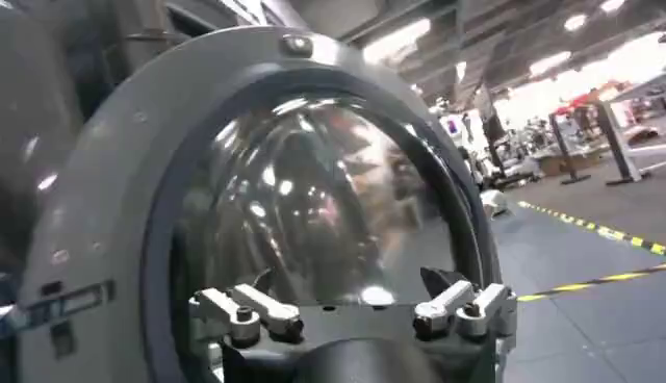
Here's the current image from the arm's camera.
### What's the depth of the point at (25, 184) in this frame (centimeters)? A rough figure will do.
It's 24 cm away.

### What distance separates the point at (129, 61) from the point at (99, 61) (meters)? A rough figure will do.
Approximately 0.03 m.

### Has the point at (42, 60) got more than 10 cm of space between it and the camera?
Yes.

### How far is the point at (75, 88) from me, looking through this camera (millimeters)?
The depth is 314 mm.

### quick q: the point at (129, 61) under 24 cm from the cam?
No.

